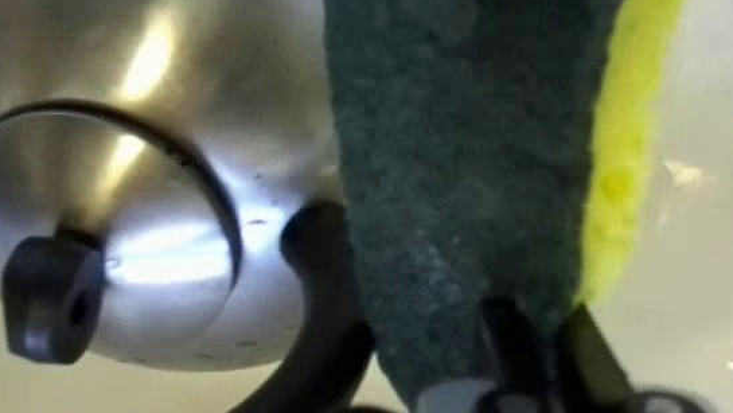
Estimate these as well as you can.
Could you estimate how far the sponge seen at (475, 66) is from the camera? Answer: The sponge seen at (475, 66) sits about 15.0 cm away.
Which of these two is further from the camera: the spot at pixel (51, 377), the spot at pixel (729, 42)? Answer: Looks like the spot at pixel (51, 377).
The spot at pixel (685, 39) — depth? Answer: I'd say 33.1 cm.
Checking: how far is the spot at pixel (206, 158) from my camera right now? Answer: I'd estimate 24.2 cm.
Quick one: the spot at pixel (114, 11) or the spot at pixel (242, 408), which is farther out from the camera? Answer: The spot at pixel (114, 11) sits farther back.
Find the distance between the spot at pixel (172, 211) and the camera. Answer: Roughly 24.2 cm from the viewpoint.
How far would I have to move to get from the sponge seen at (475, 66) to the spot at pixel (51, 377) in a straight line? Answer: I'd say 32.8 cm.
